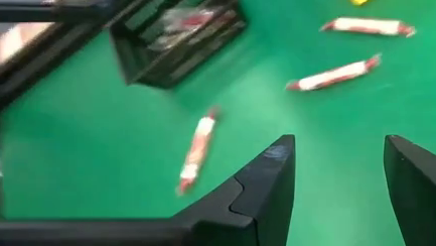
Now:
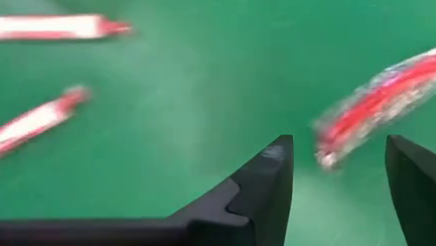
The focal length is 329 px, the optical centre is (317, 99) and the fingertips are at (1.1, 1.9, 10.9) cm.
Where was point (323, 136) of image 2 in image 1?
out of view
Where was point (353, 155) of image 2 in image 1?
out of view
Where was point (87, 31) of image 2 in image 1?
[393, 29]
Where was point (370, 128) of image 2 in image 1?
out of view
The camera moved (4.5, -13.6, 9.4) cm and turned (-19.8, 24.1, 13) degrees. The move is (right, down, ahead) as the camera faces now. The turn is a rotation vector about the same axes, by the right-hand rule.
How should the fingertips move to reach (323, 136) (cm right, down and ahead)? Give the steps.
In image 1: out of view, so can't triangulate
Depth ≈ 19.2 cm
Right of the camera = (x − centre x) × depth / focal length = (323 − 317) × 19.2 / 329 = 0.4 cm
Down from the camera = (y − centre y) × depth / focal length = (136 − 99) × 19.2 / 329 = 2.2 cm
Offset = (right, down, depth) − fingertips = (0.4, 2.2, 19.2) − (1.1, 1.9, 10.9) = (-0.7, 0.3, 8.3) cm
Is that point where the fingertips would close? no
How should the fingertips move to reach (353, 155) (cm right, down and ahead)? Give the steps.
In image 1: out of view, so can't triangulate
Depth ≈ 19.3 cm
Right of the camera = (x − centre x) × depth / focal length = (353 − 317) × 19.3 / 329 = 2.1 cm
Down from the camera = (y − centre y) × depth / focal length = (155 − 99) × 19.3 / 329 = 3.3 cm
Offset = (right, down, depth) − fingertips = (2.1, 3.3, 19.3) − (1.1, 1.9, 10.9) = (1.0, 1.4, 8.4) cm
Is that point where the fingertips would close? no
